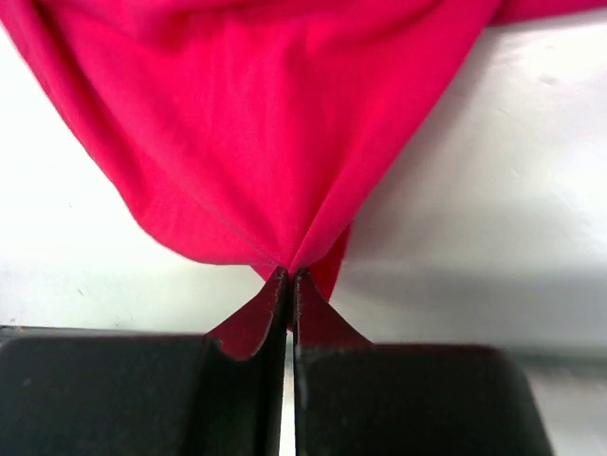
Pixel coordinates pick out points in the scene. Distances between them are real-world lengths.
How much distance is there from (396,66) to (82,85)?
0.224 metres

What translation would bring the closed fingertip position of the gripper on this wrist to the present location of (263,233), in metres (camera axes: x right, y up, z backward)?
(-0.017, 0.023, -0.050)

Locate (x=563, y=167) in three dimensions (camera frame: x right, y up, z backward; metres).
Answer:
(0.102, 0.025, -0.147)

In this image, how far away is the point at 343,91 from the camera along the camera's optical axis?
6.84 inches

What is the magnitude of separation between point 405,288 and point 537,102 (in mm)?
100

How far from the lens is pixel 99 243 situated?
1.030 ft

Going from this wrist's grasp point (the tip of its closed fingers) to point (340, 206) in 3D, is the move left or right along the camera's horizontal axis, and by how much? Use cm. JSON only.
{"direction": "right", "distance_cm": 2.3}

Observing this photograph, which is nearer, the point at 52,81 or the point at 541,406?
the point at 541,406

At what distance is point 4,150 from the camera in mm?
368

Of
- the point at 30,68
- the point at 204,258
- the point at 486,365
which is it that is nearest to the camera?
the point at 486,365

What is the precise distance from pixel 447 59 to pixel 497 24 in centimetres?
2.5

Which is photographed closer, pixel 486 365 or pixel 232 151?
pixel 486 365

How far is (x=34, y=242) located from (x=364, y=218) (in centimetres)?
35.6

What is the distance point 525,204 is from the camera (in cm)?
15.5

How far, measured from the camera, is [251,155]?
20.1cm

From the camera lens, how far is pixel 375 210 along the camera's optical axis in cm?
18.9

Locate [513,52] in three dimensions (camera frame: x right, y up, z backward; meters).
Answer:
(0.083, 0.072, -0.149)

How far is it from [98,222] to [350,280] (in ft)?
0.756

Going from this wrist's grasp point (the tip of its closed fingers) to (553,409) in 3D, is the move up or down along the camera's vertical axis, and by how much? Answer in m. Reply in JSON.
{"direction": "down", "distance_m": 0.054}

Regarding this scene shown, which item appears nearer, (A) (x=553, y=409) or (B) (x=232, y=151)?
(A) (x=553, y=409)

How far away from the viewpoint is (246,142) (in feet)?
0.662

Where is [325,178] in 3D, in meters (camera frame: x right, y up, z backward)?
(0.008, 0.026, -0.182)

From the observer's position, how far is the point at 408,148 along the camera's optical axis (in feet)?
0.576

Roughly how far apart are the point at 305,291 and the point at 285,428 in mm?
57

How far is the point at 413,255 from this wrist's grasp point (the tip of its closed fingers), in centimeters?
7.0

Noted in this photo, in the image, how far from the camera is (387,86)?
0.162 metres

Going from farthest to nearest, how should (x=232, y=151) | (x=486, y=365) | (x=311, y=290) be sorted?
(x=232, y=151)
(x=311, y=290)
(x=486, y=365)
